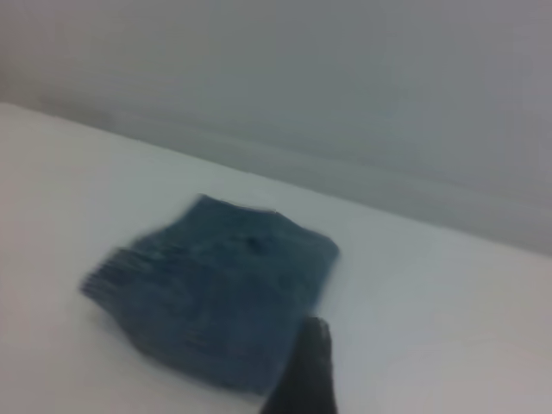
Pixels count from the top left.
how much farther is the point at (60, 92) compared to the point at (529, 90)
No need to be exact.
33 cm
how much farther is the point at (104, 177) compared to the point at (414, 15)
No need to be exact.
13 cm
If I'm looking through this camera, how far away is the point at (480, 88)? No need to be exact.
76 cm
I want to know how far the point at (529, 90) is from the point at (104, 177). No need to be exact.
66 cm
Find the distance between the point at (429, 47) and the camera. No need to be exact.
76 cm
